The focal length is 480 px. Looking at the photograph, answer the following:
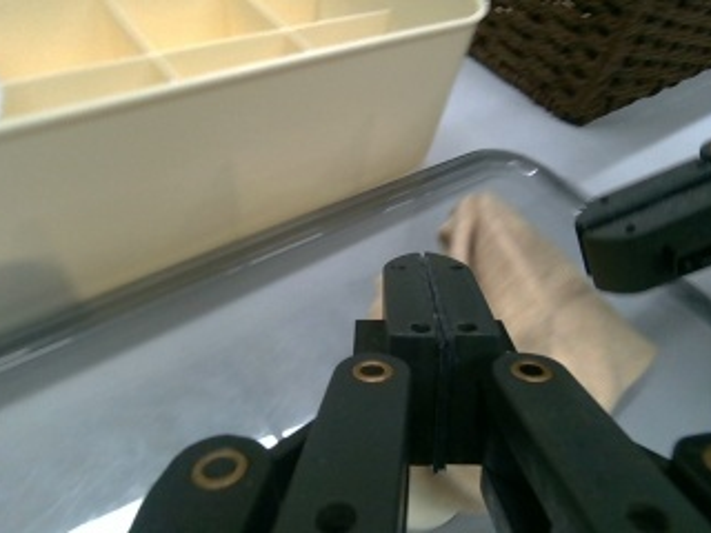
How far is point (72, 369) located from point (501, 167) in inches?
7.98

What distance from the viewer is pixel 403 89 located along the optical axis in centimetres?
18.1

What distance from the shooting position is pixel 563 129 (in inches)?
10.76

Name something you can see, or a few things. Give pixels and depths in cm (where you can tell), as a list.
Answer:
- beige sock (549,305)
- cream divided organizer box (234,123): 14.6 cm
- clear plastic tray (505,169)

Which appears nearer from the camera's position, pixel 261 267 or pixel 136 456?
pixel 136 456

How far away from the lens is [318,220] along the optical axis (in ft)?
0.66

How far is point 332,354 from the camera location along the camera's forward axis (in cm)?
16.7

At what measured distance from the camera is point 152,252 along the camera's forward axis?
16.6 centimetres

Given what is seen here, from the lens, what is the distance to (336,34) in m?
0.22

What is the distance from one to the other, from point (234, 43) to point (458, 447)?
18.7 cm

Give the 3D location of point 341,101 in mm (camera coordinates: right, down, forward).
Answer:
(-5, -57, 165)

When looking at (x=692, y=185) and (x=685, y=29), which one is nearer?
(x=692, y=185)

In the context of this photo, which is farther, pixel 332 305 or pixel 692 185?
pixel 332 305

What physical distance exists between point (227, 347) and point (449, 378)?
11.8 cm

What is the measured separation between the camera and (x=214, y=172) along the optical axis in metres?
0.16

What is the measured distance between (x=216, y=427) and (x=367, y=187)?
0.12 m

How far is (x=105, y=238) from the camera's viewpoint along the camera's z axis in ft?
0.49

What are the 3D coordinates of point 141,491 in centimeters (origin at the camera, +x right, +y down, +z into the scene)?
(-5.9, 6.2, 13.5)
